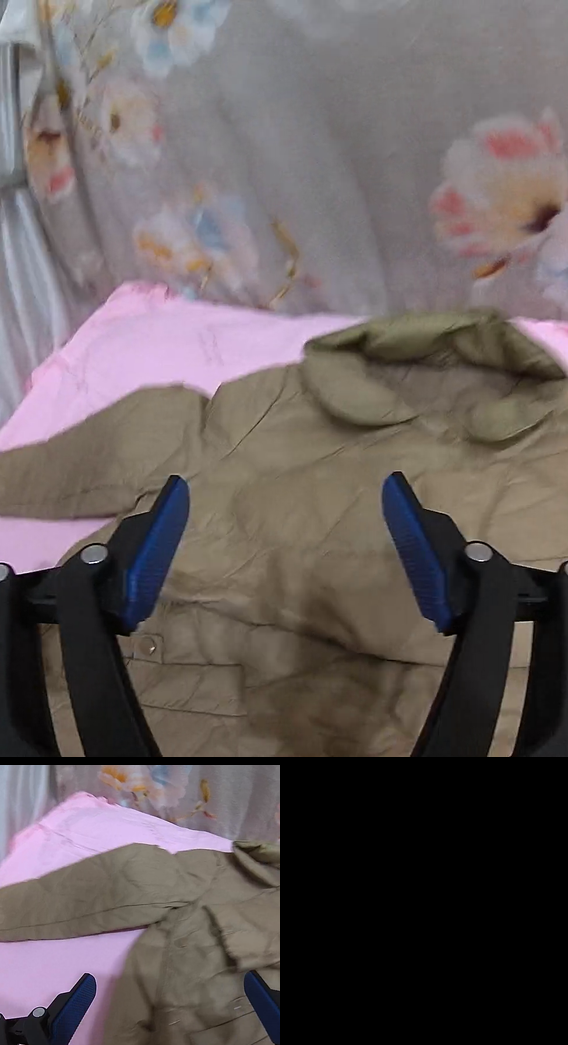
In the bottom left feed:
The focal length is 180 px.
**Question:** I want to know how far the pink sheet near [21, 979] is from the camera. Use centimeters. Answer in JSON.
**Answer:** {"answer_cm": 17.6}

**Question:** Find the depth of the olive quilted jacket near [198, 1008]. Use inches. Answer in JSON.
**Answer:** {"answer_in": 5.5}

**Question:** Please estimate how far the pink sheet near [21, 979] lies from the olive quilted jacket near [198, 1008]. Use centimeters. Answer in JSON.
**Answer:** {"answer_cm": 20.7}

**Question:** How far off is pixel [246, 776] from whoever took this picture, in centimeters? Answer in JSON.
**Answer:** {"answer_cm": 30.8}

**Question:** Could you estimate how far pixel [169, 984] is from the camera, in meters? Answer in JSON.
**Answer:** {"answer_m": 0.159}

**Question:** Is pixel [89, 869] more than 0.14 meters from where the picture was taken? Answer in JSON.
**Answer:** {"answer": true}

